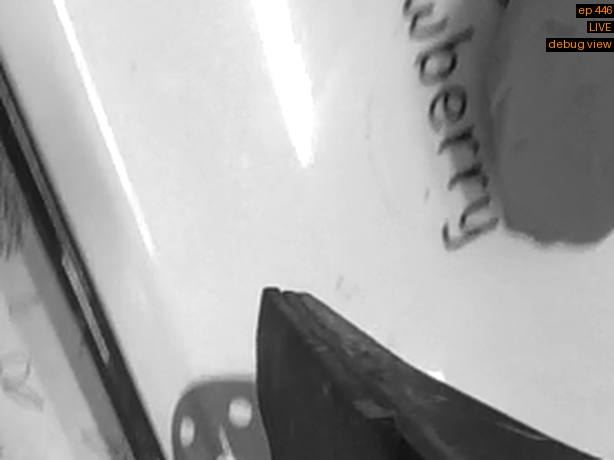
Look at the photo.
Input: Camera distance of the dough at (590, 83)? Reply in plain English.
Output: The camera is separated from the dough at (590, 83) by 251 mm.
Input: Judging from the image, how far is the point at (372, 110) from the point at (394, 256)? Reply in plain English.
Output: The distance separating the point at (372, 110) and the point at (394, 256) is roughly 38 mm.
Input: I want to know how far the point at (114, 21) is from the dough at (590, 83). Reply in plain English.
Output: distance from the point at (114, 21) to the dough at (590, 83) is roughly 122 mm
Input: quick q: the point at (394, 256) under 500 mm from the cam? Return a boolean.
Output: True
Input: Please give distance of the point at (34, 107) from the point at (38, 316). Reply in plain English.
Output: Taking depth into account, the point at (34, 107) and the point at (38, 316) are 46 mm apart.
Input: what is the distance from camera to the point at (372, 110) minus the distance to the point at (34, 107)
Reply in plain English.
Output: Measured from the camera, the point at (372, 110) sits behind the point at (34, 107) by 42 mm.
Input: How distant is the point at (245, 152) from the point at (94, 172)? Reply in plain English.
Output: The 3D distance between the point at (94, 172) and the point at (245, 152) comes to 36 mm.
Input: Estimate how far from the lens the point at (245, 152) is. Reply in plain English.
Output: The distance from the camera to the point at (245, 152) is 216 mm.
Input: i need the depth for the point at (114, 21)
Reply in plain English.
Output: The distance between the lens and the point at (114, 21) is 192 mm.
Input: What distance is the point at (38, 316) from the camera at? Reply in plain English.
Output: The point at (38, 316) sits 201 mm from the camera.
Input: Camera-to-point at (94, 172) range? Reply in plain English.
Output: Measured from the camera, the point at (94, 172) is 198 mm away.
